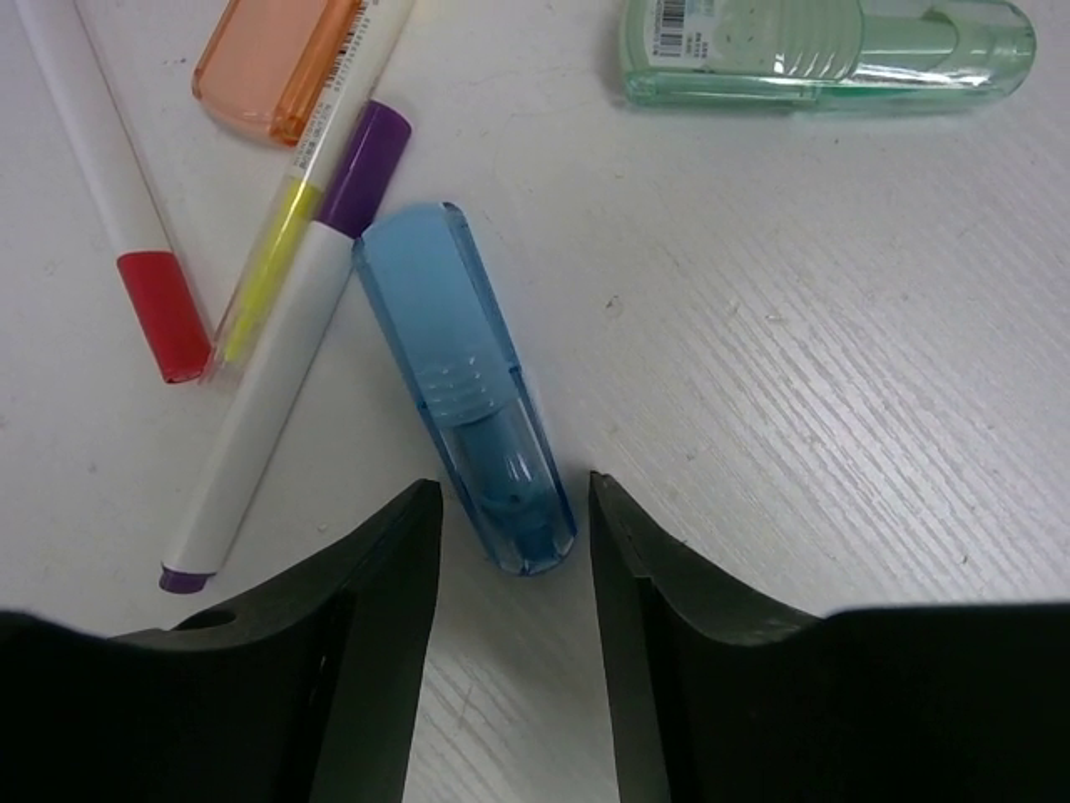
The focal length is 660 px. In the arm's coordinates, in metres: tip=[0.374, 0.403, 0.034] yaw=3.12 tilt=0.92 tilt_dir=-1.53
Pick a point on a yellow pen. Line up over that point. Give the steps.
Yellow pen: at (373, 34)
Where the gripper would land: (515, 491)
Gap right in the picture ~ -0.031 m
Gap up in the picture ~ 0.104 m
Picture right, in the arm's axes = (cos(yaw), sin(yaw)) = (cos(3.12), sin(3.12)) = (-1.000, 0.022)
Picture up, in the arm's axes = (-sin(yaw), cos(yaw)) = (-0.022, -1.000)
Move = gap right * picture right + gap up * picture up = -0.031 * (-1.000, 0.022) + 0.104 * (-0.022, -1.000) = (0.029, -0.105) m
Target = tip + move = (0.374, 0.403) + (0.029, -0.105) = (0.403, 0.298) m
Length of the move = sqrt(0.029**2 + (-0.105)**2) = 0.109 m
Lined up before the move (within 0.02 m)? 0.109 >= 0.02, so no
